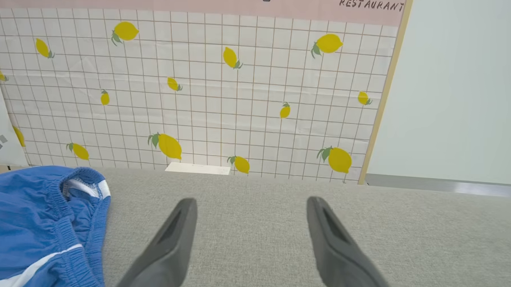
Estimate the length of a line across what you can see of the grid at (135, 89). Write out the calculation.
True size ~ 124.8 cm
Edge pixels: (2, 82), (378, 104)
Size in pixels = sqrt((378 - 2)**2 + (104 - 82)**2) = 377 px
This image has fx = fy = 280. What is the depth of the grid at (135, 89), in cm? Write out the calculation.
Depth = focal length * true size / size in pixels = 280 * 124.8 / 377 = 92.7 cm
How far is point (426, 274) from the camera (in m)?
0.271
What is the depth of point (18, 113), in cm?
97.1
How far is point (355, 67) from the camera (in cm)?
81.2
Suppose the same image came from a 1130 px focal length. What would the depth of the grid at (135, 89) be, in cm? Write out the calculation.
Depth = focal length * true size / size in pixels = 1130 * 124.8 / 377 = 374.1 cm
